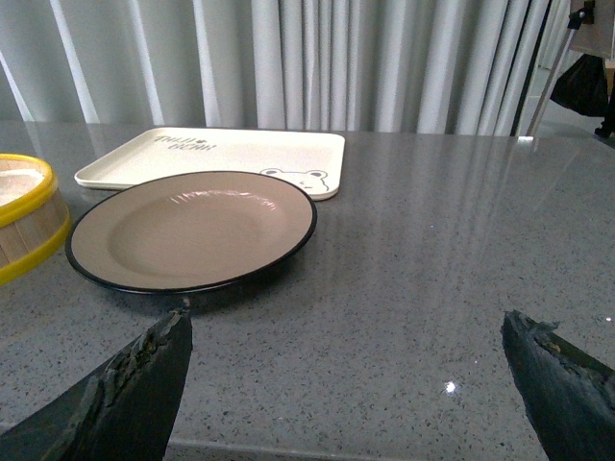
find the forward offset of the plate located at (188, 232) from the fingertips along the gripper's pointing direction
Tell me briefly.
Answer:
About 26.4 cm, forward only.
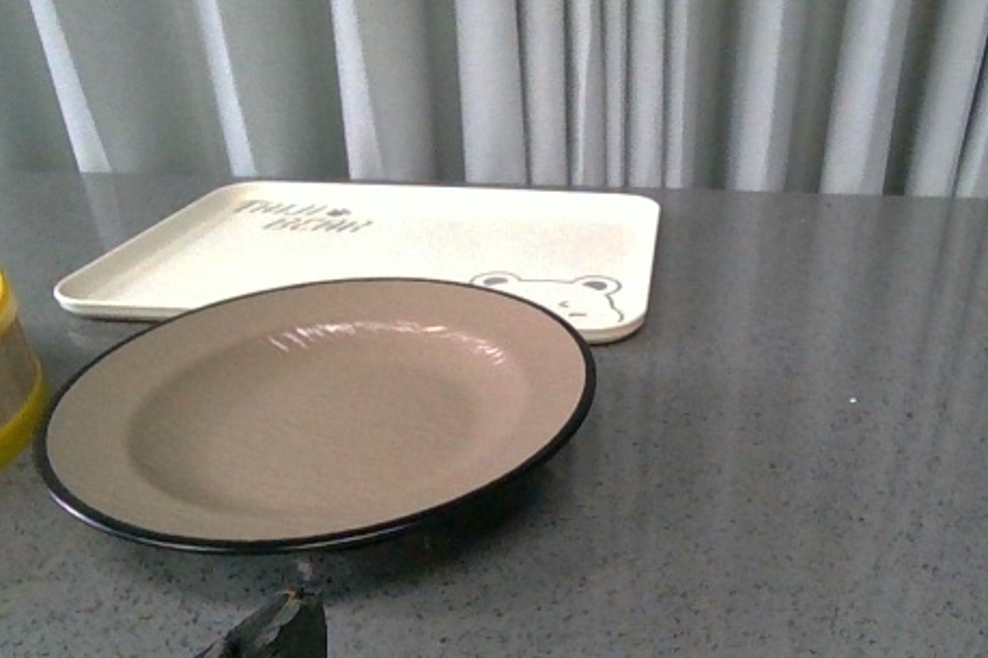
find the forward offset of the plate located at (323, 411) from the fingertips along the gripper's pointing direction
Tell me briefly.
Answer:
About 26.9 cm, forward only.
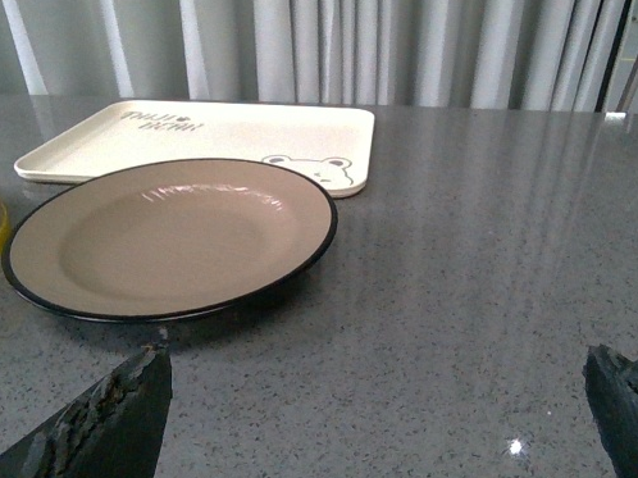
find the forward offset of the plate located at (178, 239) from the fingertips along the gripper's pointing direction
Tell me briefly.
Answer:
About 26.7 cm, forward only.
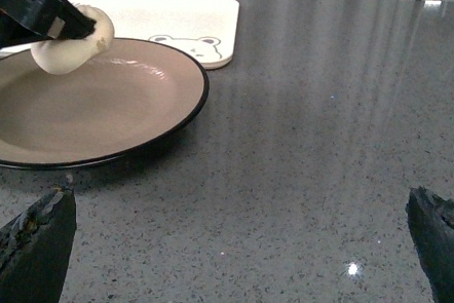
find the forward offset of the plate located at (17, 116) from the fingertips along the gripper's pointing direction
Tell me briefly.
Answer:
About 23.5 cm, forward only.
